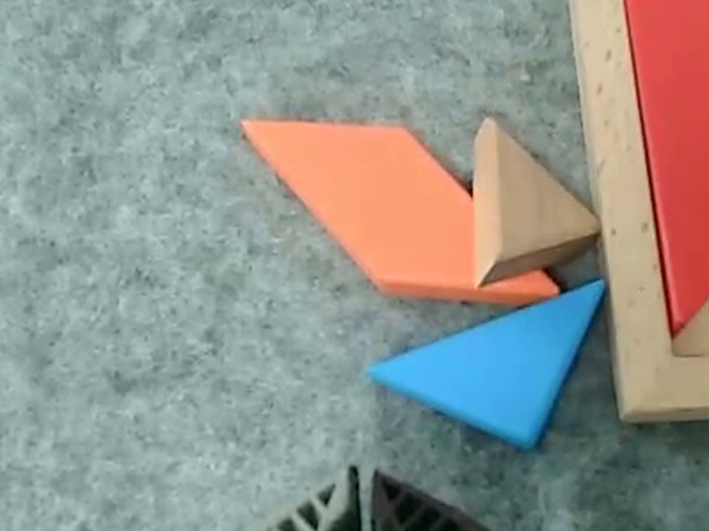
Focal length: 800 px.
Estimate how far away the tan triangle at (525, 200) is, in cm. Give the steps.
True span ~ 2.1 cm
Edges: (472, 202), (579, 198)
Apparent span = sqrt((579 - 472)**2 + (202 - 198)**2) = 107 px
Depth = focal length * true span / apparent span = 800 * 2.1 / 107 = 15.7 cm
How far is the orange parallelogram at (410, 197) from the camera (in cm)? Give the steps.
True span ~ 2.6 cm
Edges: (351, 256), (443, 165)
Apparent span = sqrt((443 - 351)**2 + (256 - 165)**2) = 129 px
Depth = focal length * true span / apparent span = 800 * 2.6 / 129 = 16.1 cm
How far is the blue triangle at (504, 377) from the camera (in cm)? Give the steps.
True span ~ 2.5 cm
Edges: (483, 321), (530, 446)
Apparent span = sqrt((530 - 483)**2 + (446 - 321)**2) = 134 px
Depth = focal length * true span / apparent span = 800 * 2.5 / 134 = 14.9 cm
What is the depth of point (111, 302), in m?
0.168
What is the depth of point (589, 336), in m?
0.156
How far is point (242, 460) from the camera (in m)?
0.157
